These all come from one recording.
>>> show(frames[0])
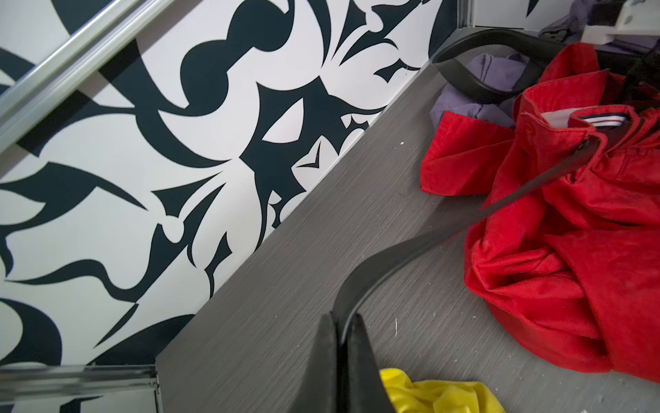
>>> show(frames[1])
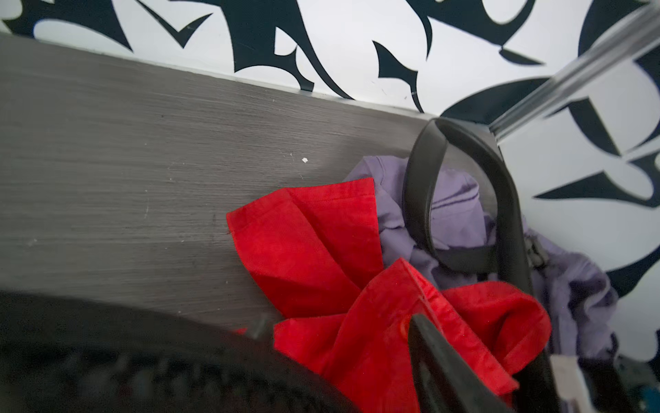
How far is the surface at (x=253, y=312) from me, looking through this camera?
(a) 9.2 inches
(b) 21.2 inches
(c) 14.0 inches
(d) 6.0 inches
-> (a) 9.2 inches
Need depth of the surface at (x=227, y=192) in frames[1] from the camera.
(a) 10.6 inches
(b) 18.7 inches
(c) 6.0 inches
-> (a) 10.6 inches
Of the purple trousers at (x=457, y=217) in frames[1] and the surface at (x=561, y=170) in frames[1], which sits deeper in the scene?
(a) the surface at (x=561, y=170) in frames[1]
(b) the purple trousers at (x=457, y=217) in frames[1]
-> (a) the surface at (x=561, y=170) in frames[1]
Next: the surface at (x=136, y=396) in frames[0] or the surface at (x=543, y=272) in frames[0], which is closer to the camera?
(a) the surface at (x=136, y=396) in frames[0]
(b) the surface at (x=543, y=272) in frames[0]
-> (b) the surface at (x=543, y=272) in frames[0]
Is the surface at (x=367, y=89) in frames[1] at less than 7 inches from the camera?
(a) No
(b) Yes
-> (a) No
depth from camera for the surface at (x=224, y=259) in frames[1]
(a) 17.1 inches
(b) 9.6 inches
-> (b) 9.6 inches
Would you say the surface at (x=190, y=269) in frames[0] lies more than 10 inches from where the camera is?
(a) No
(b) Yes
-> (b) Yes
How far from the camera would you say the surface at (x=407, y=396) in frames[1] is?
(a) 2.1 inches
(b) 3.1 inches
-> (b) 3.1 inches
